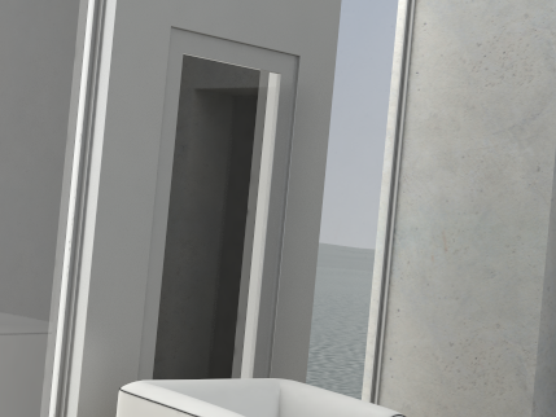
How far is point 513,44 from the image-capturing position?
5680 millimetres

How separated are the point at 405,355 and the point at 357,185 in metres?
0.91

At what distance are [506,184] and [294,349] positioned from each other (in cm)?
130

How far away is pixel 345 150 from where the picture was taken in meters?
5.84

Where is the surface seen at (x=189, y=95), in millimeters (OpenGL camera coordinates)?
(-383, 492, -4969)

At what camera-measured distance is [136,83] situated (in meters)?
4.71

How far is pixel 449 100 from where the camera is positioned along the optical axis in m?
5.92

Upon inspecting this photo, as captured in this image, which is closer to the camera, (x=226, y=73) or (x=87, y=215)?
(x=87, y=215)

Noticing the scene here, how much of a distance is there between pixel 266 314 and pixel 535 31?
73.6 inches

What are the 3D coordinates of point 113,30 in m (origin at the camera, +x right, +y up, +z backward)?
(-0.67, 0.72, -4.62)

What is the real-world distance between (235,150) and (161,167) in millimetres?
447

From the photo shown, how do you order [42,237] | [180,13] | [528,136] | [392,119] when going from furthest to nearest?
[392,119] > [528,136] > [180,13] > [42,237]

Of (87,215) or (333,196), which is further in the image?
(333,196)

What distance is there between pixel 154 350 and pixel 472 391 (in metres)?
1.70

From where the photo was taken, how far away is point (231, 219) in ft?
17.0

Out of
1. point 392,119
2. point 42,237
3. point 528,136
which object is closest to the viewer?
point 42,237

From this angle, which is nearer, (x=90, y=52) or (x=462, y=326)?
(x=90, y=52)

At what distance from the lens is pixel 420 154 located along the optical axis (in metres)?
6.02

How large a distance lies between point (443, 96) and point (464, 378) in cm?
143

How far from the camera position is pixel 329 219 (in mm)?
5791

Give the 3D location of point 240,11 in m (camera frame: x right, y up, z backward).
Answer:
(-0.17, 0.88, -5.11)

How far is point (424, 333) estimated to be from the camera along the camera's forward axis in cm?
593

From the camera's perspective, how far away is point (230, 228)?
17.0 feet
